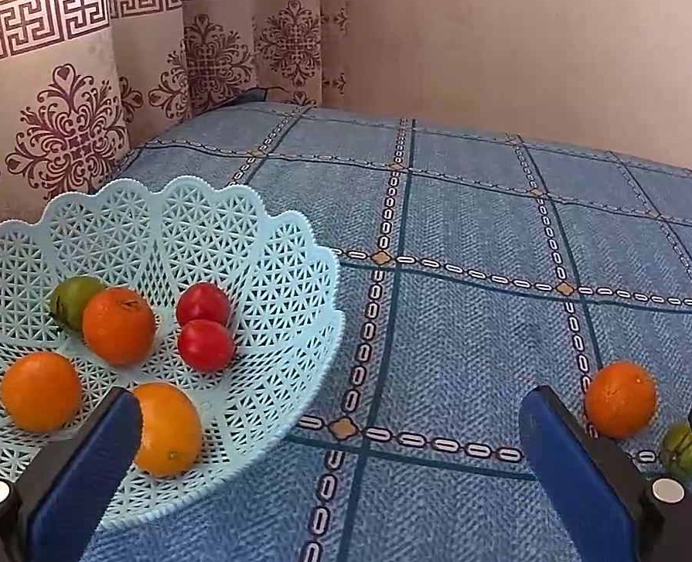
(1) What's the spatial distance between pixel (519, 391) and the counter near (487, 295), in centimeters?
Solution: 7.5
(2) distance from camera to the counter near (487, 295), in centimeters?
Solution: 29.3
(3) Depth order question: does pixel (202, 66) come after pixel (574, 121) going away from the camera? Write 1 for yes and 0 for no.
Solution: 0
(4) Pixel (364, 437) — depth, in centimeters?
Solution: 21.1
(5) Depth of pixel (690, 154) from the viewer, in centimeters?
Solution: 98.7
(6) In three-dimensional space, how far apart are pixel (574, 121) and pixel (202, 66), in centimeters?
Solution: 89.8
